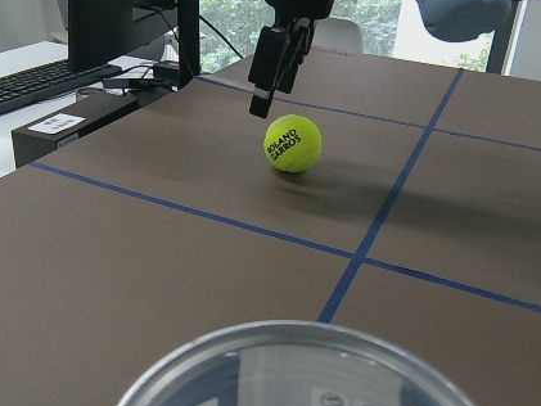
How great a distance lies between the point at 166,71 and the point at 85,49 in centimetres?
35.5

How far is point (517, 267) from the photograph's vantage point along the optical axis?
0.575 metres

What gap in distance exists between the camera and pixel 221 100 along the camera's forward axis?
0.937 metres

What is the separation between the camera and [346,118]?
35.75 inches

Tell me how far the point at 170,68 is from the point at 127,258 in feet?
2.613

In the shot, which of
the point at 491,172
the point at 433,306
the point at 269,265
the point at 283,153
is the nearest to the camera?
the point at 433,306

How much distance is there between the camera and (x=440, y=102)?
3.312 ft

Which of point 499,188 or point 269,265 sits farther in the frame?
point 499,188

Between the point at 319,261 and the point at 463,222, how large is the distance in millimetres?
185

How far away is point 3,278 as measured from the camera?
495mm

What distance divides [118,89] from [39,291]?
29.89 inches

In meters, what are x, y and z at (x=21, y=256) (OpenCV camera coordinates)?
(-0.223, 0.048, 0.526)

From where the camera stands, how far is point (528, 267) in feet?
1.893

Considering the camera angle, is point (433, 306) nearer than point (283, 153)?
Yes

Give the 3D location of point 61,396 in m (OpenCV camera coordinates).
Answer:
(-0.138, 0.127, 0.388)

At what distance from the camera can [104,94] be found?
104.4 centimetres

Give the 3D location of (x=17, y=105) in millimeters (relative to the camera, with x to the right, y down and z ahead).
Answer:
(-488, -187, 1128)

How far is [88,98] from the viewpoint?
40.08 inches

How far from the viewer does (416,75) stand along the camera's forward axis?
3.782ft

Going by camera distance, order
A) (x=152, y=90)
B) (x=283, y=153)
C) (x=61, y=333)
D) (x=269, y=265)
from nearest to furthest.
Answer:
(x=61, y=333), (x=269, y=265), (x=283, y=153), (x=152, y=90)

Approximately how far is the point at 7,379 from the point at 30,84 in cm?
95.2

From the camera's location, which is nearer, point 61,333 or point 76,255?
point 61,333

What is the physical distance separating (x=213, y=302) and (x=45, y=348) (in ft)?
0.441
